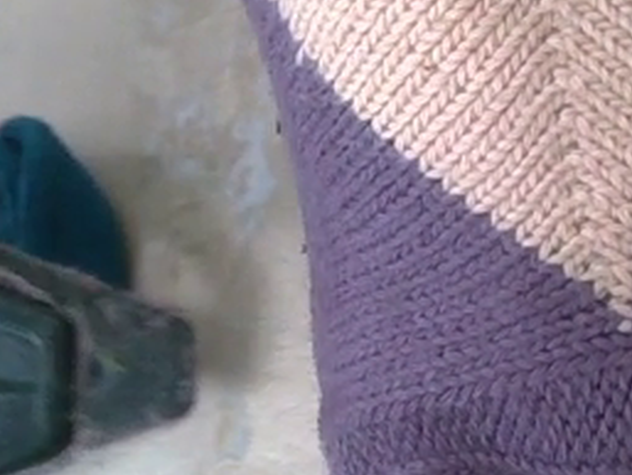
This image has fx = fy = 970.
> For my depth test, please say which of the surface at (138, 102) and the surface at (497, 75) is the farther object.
surface at (138, 102)
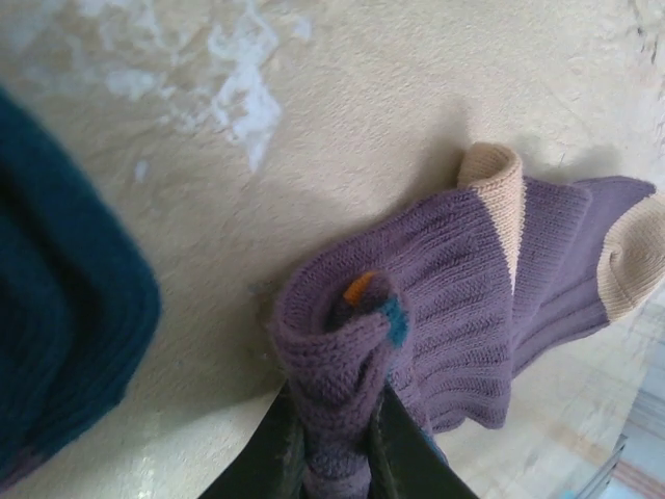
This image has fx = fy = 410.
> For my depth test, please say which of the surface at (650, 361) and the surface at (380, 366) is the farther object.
surface at (650, 361)
